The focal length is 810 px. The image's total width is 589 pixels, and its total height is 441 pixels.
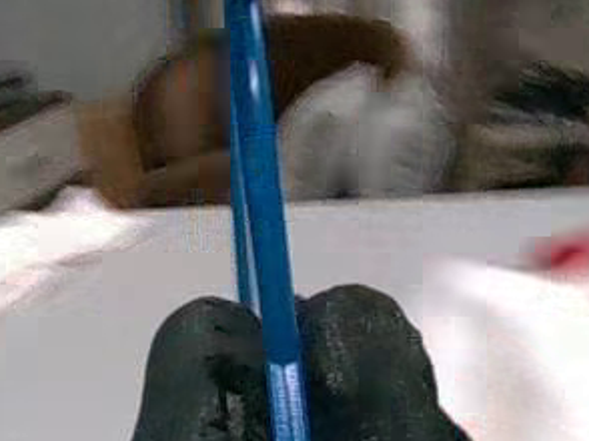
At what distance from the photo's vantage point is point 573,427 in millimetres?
222

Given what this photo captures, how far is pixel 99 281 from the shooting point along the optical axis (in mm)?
640

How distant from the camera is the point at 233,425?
0.068 m

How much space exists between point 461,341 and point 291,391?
0.210 metres

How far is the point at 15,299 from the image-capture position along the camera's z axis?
0.618 m

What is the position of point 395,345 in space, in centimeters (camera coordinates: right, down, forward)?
(1.0, 1.3, 8.2)

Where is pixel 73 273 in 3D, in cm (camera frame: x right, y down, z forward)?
(-18.6, 4.5, 66.8)

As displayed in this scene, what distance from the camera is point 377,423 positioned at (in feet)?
0.228

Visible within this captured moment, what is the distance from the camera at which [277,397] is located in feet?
0.240

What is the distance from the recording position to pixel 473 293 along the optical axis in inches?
11.44

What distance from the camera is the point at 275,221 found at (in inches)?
3.50

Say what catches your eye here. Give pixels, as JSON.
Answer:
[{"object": "blue bar", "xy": [261, 203]}]
